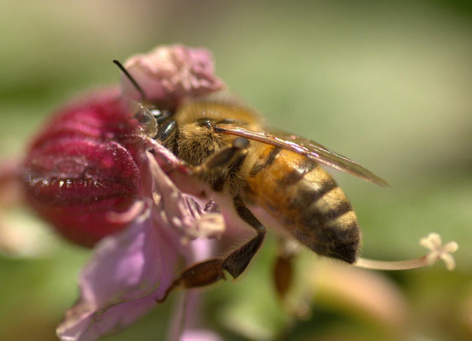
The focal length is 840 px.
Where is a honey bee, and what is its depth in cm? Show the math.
Position in the image: (259, 179)
Edges: (115, 62), (357, 245)
Apparent size = sqrt((357 - 115)**2 + (245 - 62)**2) = 303 px
Physical size ~ 1.4 cm
Depth = focal length * physical size / apparent size = 840 * 1.4 / 303 = 3.9 cm
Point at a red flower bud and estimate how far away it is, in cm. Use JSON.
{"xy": [87, 167], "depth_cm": 4.2}
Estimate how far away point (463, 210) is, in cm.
5.4
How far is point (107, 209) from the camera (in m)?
0.042
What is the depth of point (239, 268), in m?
0.040
